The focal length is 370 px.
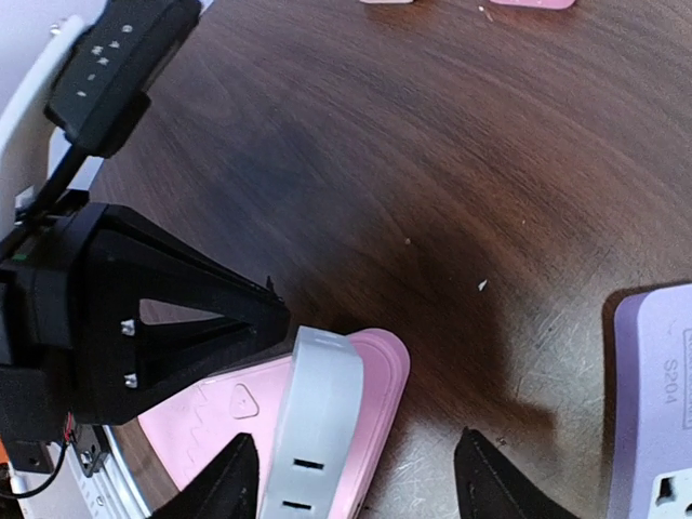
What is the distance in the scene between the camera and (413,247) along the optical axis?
160 mm

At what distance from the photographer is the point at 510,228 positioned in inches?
5.57

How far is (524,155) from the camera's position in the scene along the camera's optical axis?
0.143 meters

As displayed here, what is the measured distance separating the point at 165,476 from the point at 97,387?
17.3 cm

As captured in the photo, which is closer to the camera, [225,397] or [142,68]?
[142,68]

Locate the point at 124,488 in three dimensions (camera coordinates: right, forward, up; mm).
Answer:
(-194, 229, -198)

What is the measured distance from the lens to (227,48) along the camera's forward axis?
25.9 centimetres

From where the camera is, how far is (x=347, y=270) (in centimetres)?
17.2

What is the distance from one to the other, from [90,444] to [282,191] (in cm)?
29.0

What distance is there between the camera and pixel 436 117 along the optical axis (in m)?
0.165

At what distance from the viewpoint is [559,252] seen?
0.131 m

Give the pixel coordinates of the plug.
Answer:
[316, 427]

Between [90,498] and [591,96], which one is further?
[90,498]

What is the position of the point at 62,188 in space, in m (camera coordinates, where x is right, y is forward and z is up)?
(-0.092, 0.090, 0.022)

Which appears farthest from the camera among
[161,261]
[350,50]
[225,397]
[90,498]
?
[90,498]

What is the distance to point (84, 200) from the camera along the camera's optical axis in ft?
0.426

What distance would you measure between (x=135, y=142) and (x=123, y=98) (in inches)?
10.82

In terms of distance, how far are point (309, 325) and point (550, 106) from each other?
0.155 m
